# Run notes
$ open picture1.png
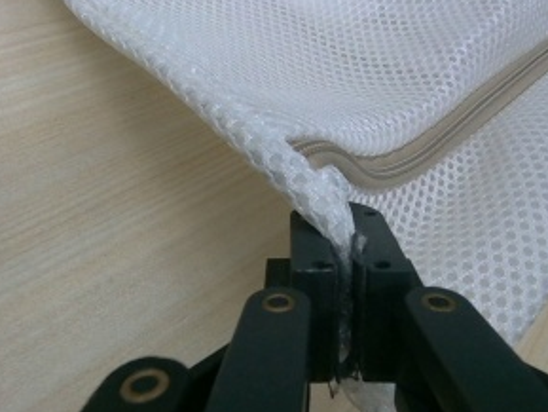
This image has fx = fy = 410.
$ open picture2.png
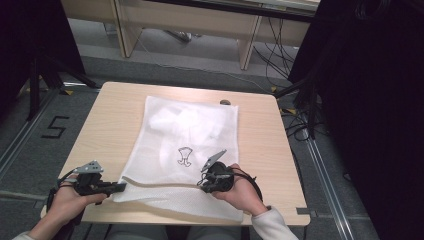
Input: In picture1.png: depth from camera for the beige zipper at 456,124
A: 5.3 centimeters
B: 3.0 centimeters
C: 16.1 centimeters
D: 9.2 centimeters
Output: C
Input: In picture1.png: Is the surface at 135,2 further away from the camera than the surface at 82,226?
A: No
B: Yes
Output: B
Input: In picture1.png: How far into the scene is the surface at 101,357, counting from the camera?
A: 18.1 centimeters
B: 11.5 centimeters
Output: B
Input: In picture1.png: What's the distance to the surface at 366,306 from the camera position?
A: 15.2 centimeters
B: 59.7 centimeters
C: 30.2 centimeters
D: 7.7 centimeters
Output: D
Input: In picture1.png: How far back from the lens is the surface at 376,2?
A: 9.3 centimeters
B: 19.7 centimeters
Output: B
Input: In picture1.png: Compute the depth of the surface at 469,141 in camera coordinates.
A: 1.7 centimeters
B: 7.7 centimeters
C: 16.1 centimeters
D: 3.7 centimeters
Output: C
